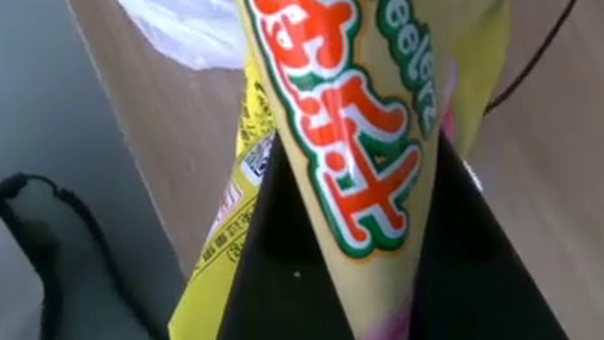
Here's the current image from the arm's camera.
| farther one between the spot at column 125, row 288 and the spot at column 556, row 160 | the spot at column 125, row 288 |
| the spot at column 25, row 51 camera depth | 48.4 inches |
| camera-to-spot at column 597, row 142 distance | 18.6 inches |
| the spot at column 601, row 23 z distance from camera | 19.3 inches |
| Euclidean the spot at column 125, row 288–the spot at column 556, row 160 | 35.7 inches |
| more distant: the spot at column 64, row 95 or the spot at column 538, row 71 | the spot at column 64, row 95 |
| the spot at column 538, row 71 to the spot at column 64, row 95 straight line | 39.6 inches |
